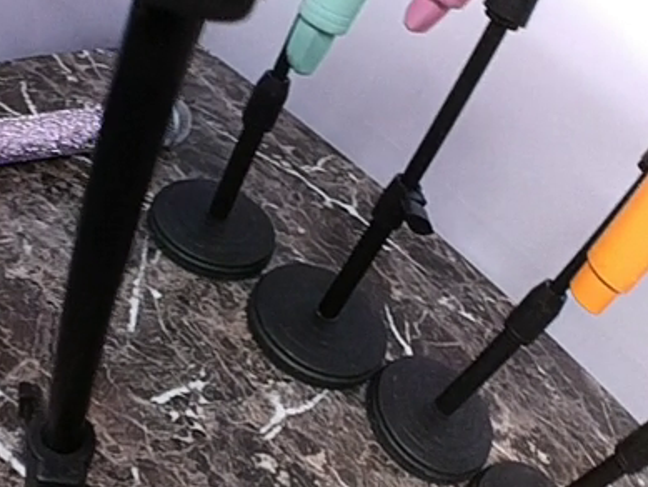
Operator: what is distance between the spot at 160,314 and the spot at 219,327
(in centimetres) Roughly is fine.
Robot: About 4 cm.
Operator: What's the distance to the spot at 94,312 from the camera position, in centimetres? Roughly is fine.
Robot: About 10 cm.
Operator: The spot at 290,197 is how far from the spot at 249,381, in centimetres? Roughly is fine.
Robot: About 23 cm.
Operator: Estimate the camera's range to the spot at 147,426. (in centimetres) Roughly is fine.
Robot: About 31 cm.
